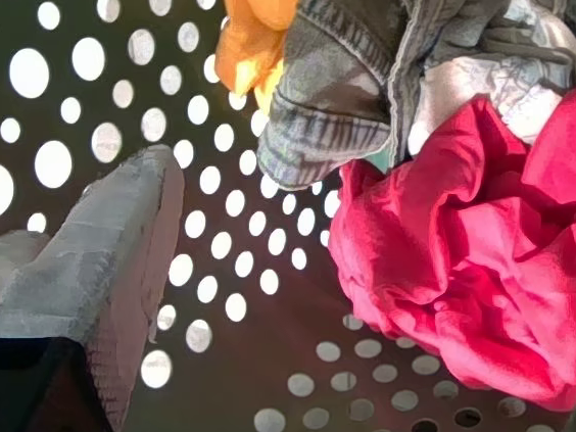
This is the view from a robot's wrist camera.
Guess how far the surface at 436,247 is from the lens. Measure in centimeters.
The surface at 436,247 sits about 30.0 cm away.
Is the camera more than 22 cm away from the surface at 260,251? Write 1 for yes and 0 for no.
1
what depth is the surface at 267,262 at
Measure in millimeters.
The surface at 267,262 sits about 379 mm away.
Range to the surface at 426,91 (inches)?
The surface at 426,91 sits about 12.7 in away.
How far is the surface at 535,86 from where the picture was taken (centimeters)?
Depth: 30.3 cm.
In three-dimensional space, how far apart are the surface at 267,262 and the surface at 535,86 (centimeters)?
roughly 17.5 cm
